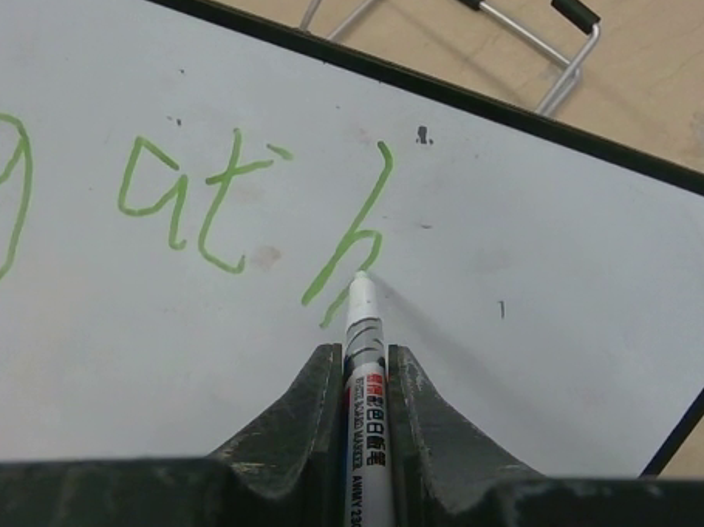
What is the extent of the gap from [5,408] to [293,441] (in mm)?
174

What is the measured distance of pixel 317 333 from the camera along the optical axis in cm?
18.3

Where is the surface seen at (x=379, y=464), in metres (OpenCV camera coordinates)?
(0.005, 0.033, 0.098)

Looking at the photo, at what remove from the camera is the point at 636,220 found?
151mm

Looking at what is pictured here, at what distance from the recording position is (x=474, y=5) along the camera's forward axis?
42.9 centimetres

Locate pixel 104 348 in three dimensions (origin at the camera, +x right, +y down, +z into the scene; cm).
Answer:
(-8.1, 2.8, 20.1)

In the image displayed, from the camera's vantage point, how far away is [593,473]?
17.8 cm

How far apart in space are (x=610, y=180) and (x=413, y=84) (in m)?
0.054

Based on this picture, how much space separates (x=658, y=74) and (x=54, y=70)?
0.380 meters

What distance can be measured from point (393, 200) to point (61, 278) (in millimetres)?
110

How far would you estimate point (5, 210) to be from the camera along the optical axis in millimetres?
190

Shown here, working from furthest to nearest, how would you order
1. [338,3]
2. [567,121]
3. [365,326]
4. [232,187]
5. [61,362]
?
[338,3], [567,121], [61,362], [232,187], [365,326]

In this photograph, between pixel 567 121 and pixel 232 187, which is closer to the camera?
pixel 232 187

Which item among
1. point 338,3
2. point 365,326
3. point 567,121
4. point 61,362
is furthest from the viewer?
point 338,3

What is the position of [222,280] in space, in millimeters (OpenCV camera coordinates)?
(-39, 5, 184)

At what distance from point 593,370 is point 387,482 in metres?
0.096

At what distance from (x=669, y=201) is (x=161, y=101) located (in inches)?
5.26

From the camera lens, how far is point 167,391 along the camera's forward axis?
0.201 metres

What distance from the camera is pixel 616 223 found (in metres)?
0.152

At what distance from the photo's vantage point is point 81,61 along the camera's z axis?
0.542 feet

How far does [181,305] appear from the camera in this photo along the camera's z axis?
19.0cm

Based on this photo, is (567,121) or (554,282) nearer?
(554,282)

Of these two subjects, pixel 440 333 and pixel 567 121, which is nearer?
pixel 440 333
